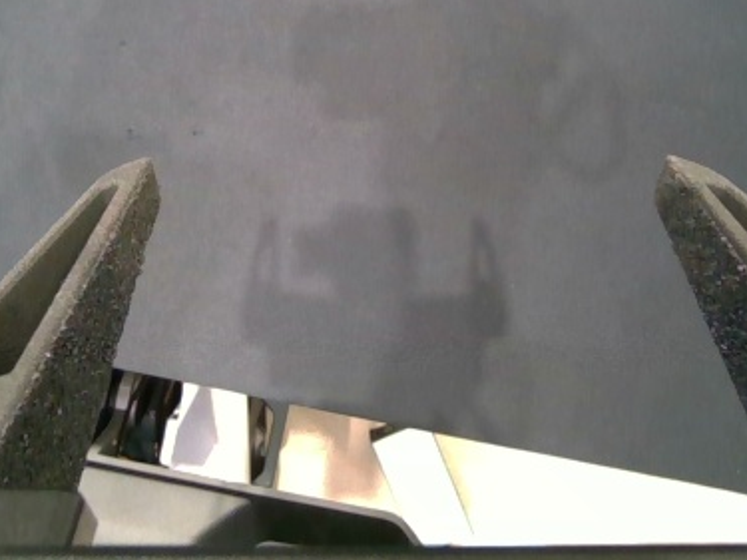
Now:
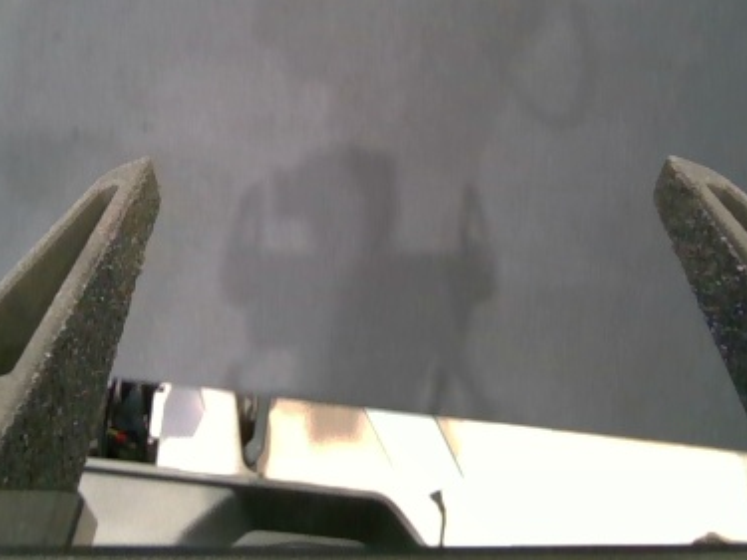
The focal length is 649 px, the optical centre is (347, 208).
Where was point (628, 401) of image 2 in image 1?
[649, 432]
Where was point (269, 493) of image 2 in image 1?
[283, 504]
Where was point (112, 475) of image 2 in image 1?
[126, 474]
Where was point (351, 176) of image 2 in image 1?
[386, 190]
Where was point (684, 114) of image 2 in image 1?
[711, 150]
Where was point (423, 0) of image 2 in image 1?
[463, 29]
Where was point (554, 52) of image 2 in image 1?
[586, 84]
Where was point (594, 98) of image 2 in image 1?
[623, 129]
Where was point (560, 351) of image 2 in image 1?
[582, 376]
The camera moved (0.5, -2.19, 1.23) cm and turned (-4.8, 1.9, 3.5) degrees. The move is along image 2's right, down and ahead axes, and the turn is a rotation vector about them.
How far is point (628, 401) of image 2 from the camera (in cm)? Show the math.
Match in image 1: (649, 432)
Lens distortion: small
Without the rotation = (649, 432) rotated by (4.8, -1.9, -3.5) degrees = (627, 353)
Disparity in y = 353 - 401 = -48 px
Pixels from centre = 353 - 208 = 145 px
Depth = (focal length × move down - pixels from centre × move ahead) / disparity = (649 × (-2.19) - 145 × 1.23) / (-48) = (-1421.31 - 178.35) / (-48) = -1599.66 / (-48) = 33.3 cm
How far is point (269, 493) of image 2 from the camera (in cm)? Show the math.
Match in image 1: (283, 504)
Lens distortion: small
Without the rotation = (283, 504) rotated by (4.8, -1.9, -3.5) degrees = (280, 445)
Disparity in y = 445 - 493 = -48 px
Pixels from centre = 445 - 208 = 237 px
Depth = (focal length × move down - pixels from centre × move ahead) / disparity = (649 × (-2.19) - 237 × 1.23) / (-48) = (-1421.31 - 291.51) / (-48) = -1712.82 / (-48) = 35.7 cm
